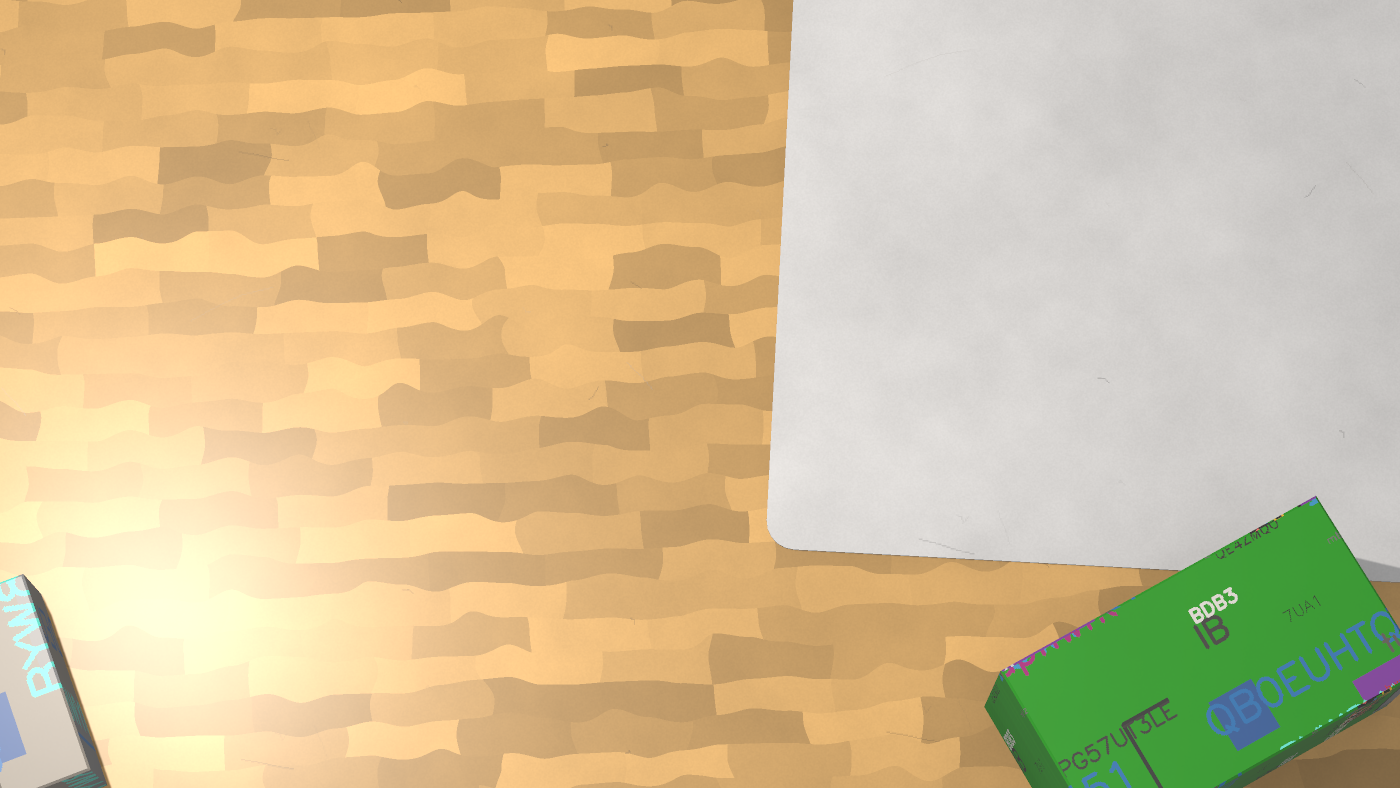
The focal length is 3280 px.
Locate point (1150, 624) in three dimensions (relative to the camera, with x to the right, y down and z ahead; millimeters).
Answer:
(152, 78, 1106)

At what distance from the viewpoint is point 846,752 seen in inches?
45.76

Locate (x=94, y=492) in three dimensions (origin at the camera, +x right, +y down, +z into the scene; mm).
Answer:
(-219, 36, 1188)

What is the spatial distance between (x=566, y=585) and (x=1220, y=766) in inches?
9.61

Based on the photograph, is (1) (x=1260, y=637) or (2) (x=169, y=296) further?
(2) (x=169, y=296)

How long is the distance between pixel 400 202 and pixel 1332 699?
38.6 cm

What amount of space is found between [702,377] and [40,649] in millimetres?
256

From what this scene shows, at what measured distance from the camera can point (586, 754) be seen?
1.162m

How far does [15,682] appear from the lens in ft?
3.721

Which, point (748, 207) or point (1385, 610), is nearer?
point (1385, 610)

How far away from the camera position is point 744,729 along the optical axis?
116.4 cm

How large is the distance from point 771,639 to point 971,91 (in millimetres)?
223

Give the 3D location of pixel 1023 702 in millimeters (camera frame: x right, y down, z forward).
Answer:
(108, 103, 1099)

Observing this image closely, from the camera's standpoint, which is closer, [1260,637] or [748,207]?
[1260,637]

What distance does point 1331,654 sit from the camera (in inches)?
43.43

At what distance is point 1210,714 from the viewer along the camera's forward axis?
1.098 meters

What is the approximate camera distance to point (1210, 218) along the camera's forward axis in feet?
3.991

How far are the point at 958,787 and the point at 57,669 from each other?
0.318 meters

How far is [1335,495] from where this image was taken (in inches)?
46.74

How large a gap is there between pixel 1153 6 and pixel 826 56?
12.6 centimetres

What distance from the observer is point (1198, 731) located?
1.096 meters
